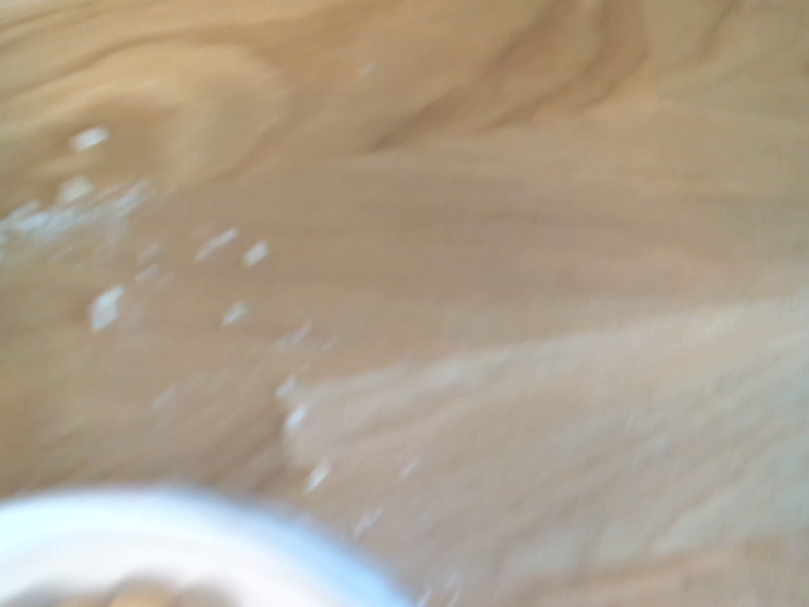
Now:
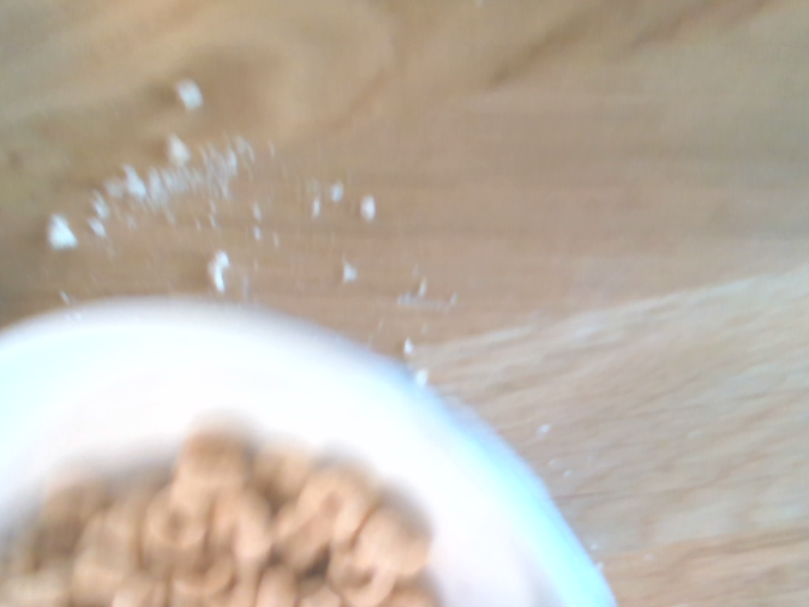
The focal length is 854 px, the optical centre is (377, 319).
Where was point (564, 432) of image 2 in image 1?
[426, 471]
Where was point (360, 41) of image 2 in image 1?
[254, 101]
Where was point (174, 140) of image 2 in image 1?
[70, 179]
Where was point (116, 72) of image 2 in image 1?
[17, 112]
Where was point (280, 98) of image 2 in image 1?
[176, 146]
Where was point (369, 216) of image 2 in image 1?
[256, 261]
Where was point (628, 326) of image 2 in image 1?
[487, 375]
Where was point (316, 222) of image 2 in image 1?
[206, 264]
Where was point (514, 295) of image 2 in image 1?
[386, 341]
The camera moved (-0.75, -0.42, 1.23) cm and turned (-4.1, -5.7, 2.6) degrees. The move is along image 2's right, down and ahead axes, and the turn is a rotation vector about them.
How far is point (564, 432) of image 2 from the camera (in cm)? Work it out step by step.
Match in image 1: (426, 471)
Lens distortion: small
Without the rotation = (426, 471) rotated by (4.1, 5.7, -2.6) degrees = (517, 406)
Parallax in x = 517 − 564 = -47 px
Pixels from centre = 517 − 377 = 140 px
Depth = (focal length × move right − pixels from centre × move ahead) / parallax = (854 × (-0.75) − 140 × 1.23) / (-47) = (-640.5 − 172.2) / (-47) = -812.7 / (-47) = 17.3 cm
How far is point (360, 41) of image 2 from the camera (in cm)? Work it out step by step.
Match in image 1: (254, 101)
Lens distortion: small
Without the rotation = (254, 101) rotated by (4.1, 5.7, -2.6) degrees = (327, 41)
Parallax in x = 327 − 360 = -33 px
Pixels from centre = 327 − 377 = -50 px
Depth = (focal length × move right − pixels from centre × move ahead) / parallax = (854 × (-0.75) − (-50) × 1.23) / (-33) = (-640.5 − (-61.5)) / (-33) = -579 / (-33) = 17.5 cm
